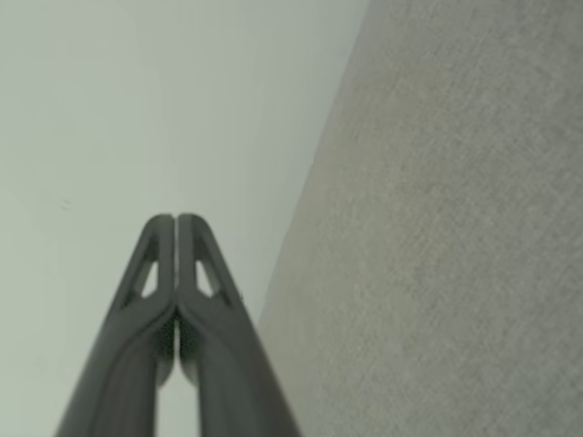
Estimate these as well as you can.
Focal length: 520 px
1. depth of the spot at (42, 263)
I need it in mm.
729 mm
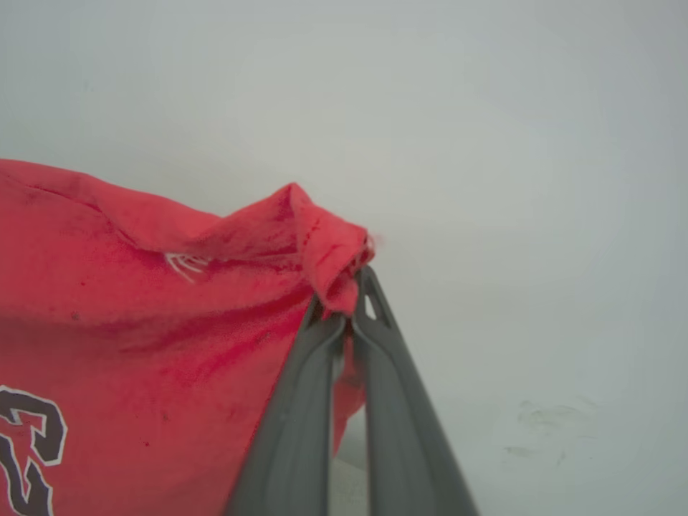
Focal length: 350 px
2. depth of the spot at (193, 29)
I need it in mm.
357 mm
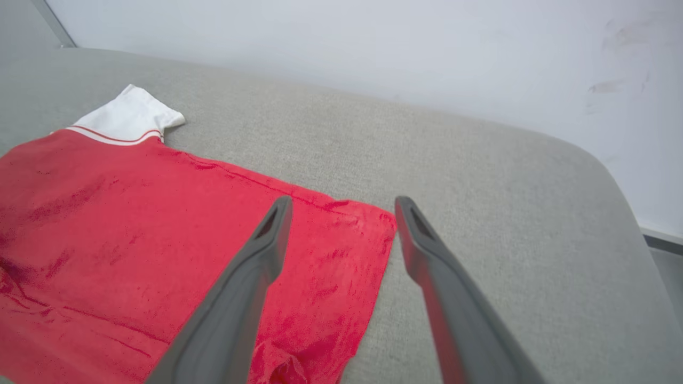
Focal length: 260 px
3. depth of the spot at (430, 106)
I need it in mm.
566 mm
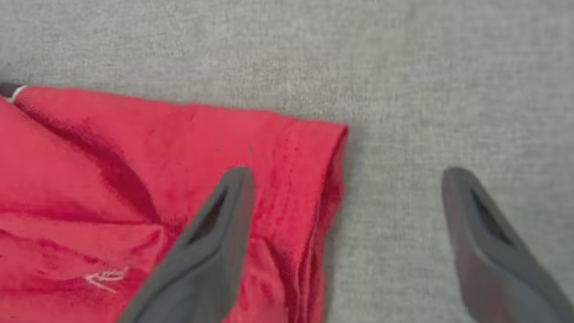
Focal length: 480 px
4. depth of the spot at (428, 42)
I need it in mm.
155 mm
